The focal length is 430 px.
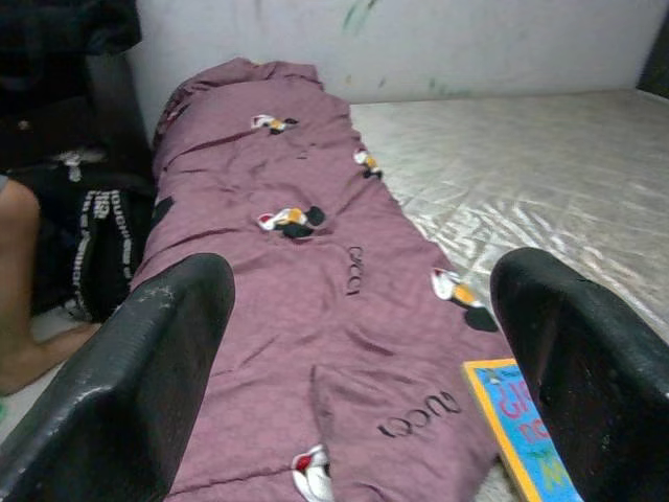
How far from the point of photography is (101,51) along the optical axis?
900 mm

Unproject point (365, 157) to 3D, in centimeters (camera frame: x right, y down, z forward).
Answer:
(6.5, -21.3, 98.1)

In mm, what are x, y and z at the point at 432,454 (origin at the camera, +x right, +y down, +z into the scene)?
(84, 180, 374)

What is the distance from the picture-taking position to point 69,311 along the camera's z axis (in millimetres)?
1107

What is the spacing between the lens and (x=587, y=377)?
2.67 inches

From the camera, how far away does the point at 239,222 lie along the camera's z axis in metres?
0.77

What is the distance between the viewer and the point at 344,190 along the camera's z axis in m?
0.87

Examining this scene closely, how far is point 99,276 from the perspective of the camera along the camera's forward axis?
3.490 feet

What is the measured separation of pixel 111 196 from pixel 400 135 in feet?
2.55

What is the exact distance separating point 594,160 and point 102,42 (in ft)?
3.91

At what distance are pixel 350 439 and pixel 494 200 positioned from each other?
66.8 cm

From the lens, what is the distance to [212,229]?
0.76m

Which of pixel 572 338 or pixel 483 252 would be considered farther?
pixel 483 252

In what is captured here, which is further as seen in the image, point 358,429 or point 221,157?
point 221,157

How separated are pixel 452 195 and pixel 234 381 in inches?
24.81

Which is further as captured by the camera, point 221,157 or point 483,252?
point 221,157

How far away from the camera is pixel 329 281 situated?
640mm

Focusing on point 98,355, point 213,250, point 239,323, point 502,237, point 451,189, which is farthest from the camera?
point 451,189

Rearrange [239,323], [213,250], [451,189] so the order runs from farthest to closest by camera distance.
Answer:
1. [451,189]
2. [213,250]
3. [239,323]

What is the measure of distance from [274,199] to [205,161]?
0.25 m

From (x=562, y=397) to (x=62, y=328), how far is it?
126.7cm

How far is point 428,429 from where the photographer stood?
395 mm

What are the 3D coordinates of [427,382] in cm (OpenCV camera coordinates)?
(9.2, 13.5, 43.7)
